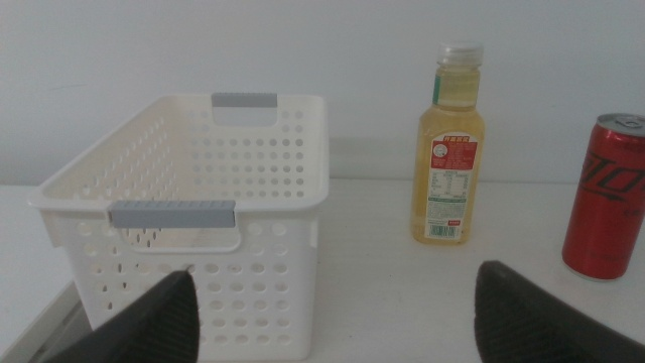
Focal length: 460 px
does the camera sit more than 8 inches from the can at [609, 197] yes
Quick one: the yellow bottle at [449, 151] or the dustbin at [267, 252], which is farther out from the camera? the yellow bottle
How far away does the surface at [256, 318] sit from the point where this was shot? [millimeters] 314 millimeters
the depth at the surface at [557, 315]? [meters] 0.087 meters
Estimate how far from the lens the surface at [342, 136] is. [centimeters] 63.1 centimeters
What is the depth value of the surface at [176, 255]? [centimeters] 28.2 centimeters
